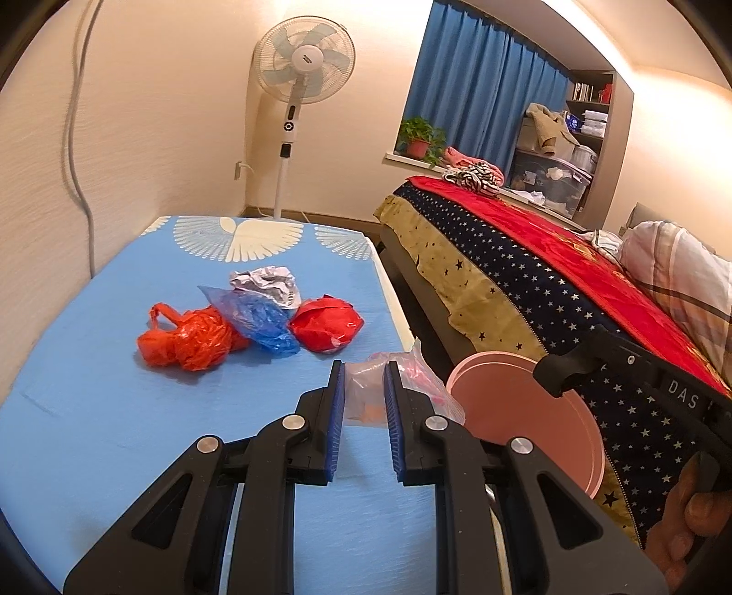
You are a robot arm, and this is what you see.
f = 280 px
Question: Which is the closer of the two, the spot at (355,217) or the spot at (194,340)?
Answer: The spot at (194,340) is closest.

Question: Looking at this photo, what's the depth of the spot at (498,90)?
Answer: Roughly 1.788 m from the viewpoint.

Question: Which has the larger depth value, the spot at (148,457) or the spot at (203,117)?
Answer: The spot at (203,117), by depth.

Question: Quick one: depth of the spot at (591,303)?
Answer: It's roughly 0.324 m from the lens.

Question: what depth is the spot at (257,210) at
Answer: Looks like 1.448 m.

